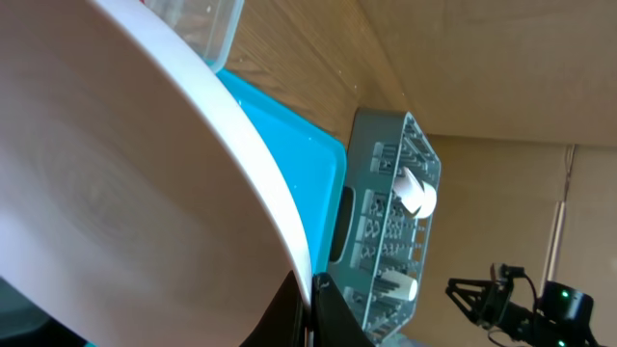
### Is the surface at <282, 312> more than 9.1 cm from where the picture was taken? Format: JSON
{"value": false}

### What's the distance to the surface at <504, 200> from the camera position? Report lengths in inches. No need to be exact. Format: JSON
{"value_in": 43}

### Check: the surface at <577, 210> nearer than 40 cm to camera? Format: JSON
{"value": false}

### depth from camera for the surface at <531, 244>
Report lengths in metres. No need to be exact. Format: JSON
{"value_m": 1.02}

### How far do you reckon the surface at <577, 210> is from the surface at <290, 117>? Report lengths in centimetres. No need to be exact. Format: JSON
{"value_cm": 105}

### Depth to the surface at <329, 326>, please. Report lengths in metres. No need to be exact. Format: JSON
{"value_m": 0.06}

